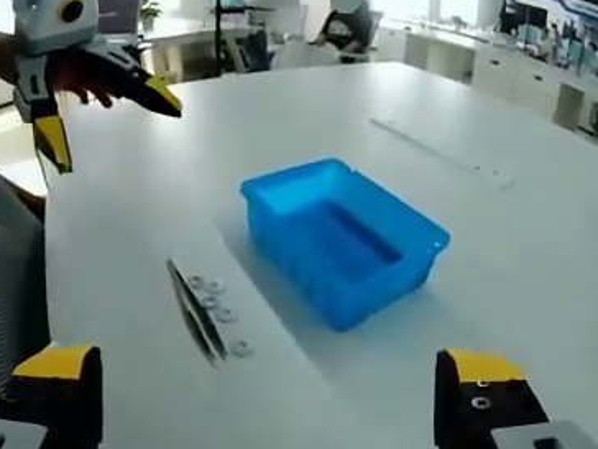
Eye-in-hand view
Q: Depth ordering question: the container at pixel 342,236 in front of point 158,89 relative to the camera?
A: No
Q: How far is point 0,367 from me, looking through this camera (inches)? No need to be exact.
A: 7 inches
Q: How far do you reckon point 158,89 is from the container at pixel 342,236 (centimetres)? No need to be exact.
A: 22 centimetres
